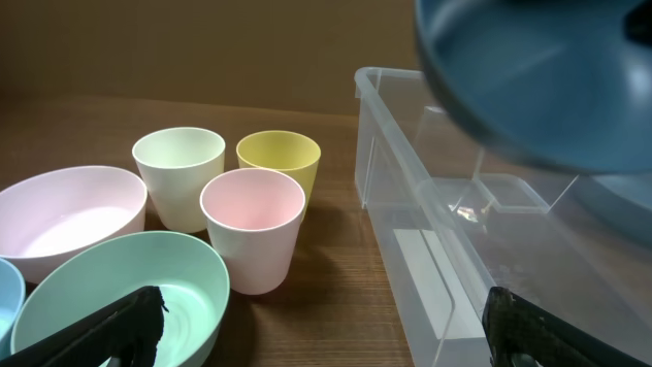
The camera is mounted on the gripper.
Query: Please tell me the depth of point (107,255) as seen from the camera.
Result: Around 24.2 centimeters
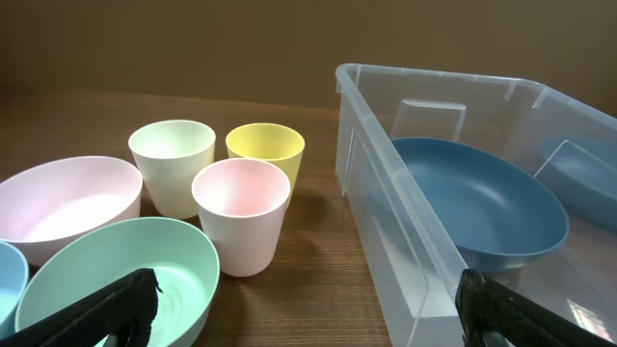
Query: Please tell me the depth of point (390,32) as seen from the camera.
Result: Around 53.3 centimeters
